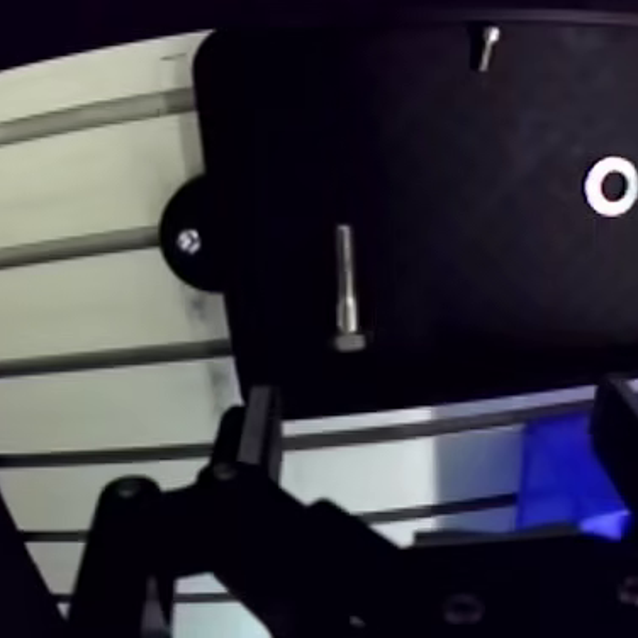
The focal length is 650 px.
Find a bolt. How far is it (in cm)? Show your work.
Position in the image: (350, 289)
Edge pixels: (349, 226), (349, 352)
Size in the image = 352 − 226 = 126 px
Actual size ≈ 4.6 cm
Depth = focal length × actual size ÷ size in the image = 650 × 4.6 ÷ 126 = 23.7 cm
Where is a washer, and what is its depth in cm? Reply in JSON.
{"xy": [611, 185], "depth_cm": 23.3}
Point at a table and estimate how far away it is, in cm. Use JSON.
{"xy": [53, 187], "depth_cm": 23.0}
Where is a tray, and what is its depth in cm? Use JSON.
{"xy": [457, 204], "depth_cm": 23.6}
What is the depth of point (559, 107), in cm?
22.1
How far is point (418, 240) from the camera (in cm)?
24.2
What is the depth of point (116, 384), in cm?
26.7
